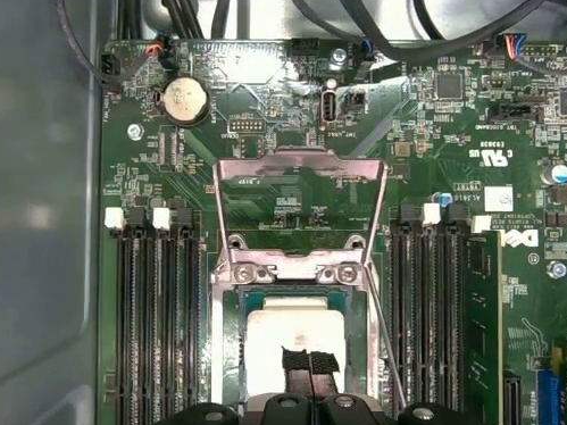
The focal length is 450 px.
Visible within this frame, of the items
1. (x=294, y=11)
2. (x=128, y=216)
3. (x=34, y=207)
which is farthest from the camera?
(x=294, y=11)

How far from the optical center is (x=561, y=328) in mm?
208

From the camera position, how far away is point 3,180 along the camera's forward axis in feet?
0.458

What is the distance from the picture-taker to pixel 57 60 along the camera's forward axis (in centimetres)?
17.1

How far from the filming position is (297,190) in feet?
0.684

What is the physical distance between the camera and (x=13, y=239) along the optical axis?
145 mm

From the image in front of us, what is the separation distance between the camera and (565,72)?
0.667 ft

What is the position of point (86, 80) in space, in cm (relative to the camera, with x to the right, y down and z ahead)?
(-8.8, -5.9, 19.8)

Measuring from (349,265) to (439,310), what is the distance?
4.6cm

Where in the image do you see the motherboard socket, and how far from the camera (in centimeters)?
[225, 318], 20.5 centimeters

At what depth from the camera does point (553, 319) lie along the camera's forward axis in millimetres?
208

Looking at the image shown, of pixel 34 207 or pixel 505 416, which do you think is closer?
pixel 34 207

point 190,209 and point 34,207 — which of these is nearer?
point 34,207

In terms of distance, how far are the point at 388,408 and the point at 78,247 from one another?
155mm

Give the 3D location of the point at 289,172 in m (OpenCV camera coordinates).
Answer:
(0.003, -0.019, 0.209)

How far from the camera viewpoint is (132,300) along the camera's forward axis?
0.206 m

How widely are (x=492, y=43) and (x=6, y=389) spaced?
0.786 feet

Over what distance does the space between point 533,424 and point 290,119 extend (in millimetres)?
179

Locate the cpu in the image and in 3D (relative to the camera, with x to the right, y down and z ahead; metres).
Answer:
(278, 325), at (-0.002, 0.049, 0.198)
